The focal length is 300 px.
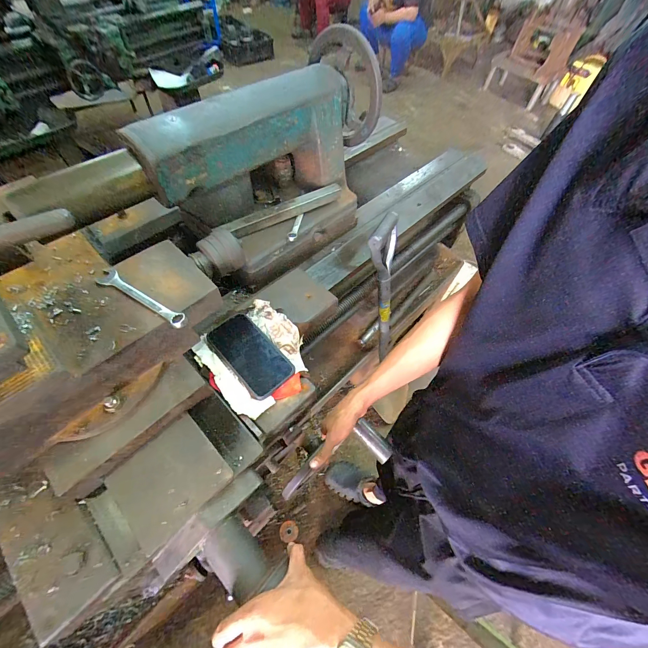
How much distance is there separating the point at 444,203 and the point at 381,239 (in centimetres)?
39.4

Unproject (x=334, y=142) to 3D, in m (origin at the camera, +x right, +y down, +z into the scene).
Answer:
(0.022, -0.394, 0.658)

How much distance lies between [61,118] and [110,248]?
215.7 centimetres

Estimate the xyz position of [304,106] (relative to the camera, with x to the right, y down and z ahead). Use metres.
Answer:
(-0.037, -0.417, 0.580)

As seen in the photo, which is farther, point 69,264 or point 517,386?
point 69,264

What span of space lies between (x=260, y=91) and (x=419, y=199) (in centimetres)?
52.1

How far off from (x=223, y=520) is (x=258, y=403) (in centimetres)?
16.0

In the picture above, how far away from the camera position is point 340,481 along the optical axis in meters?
1.160

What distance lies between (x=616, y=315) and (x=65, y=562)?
629mm

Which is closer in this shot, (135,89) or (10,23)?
(10,23)

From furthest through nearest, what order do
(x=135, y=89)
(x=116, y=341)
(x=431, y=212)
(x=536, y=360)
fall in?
(x=135, y=89)
(x=431, y=212)
(x=116, y=341)
(x=536, y=360)

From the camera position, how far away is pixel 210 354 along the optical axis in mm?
527

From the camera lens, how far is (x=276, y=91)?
0.584 m

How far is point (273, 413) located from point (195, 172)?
1.335 feet

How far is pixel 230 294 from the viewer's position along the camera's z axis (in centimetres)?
66.7

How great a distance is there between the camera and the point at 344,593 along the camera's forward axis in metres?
1.019

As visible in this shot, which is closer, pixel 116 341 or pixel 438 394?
pixel 116 341

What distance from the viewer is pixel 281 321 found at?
57.2 centimetres

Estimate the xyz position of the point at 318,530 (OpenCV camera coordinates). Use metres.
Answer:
(-0.021, 0.753, 1.105)

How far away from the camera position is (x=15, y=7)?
58.02 inches

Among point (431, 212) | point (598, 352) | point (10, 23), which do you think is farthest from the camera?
point (10, 23)

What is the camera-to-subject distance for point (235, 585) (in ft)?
1.208

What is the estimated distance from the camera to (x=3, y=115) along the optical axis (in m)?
1.505
